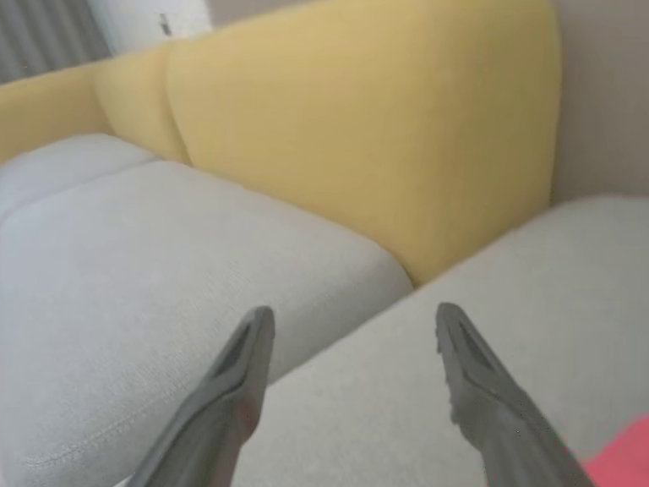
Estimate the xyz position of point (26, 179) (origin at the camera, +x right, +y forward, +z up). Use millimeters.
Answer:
(-1069, 1549, 227)

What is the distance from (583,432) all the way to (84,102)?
2.66 meters

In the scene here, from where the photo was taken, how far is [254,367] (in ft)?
0.30

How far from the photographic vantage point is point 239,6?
4.685 feet

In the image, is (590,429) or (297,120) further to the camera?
(297,120)

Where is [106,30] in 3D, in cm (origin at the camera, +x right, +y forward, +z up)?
(-142.2, 286.9, 139.0)

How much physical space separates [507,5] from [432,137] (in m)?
0.20

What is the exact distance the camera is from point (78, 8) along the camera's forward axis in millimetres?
2938

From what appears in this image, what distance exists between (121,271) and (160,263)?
0.216 ft

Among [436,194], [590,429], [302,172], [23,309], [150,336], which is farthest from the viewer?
[302,172]

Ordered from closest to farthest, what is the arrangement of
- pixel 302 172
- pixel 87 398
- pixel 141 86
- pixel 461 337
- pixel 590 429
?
pixel 461 337
pixel 590 429
pixel 87 398
pixel 302 172
pixel 141 86

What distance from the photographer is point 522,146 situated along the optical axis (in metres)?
0.62

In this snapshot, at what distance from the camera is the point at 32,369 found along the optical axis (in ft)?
1.69

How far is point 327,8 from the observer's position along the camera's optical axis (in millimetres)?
709

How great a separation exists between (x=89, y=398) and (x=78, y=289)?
25.4 cm

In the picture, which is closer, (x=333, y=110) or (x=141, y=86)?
(x=333, y=110)

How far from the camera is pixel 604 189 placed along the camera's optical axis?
679 mm

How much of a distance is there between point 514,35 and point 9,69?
3.31 meters

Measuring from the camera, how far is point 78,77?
2290 mm

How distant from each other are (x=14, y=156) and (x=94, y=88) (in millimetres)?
542

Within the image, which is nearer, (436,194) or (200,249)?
(436,194)

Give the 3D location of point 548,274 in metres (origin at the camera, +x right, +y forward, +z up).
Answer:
(0.243, 0.430, -0.033)

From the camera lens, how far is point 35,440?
425 millimetres
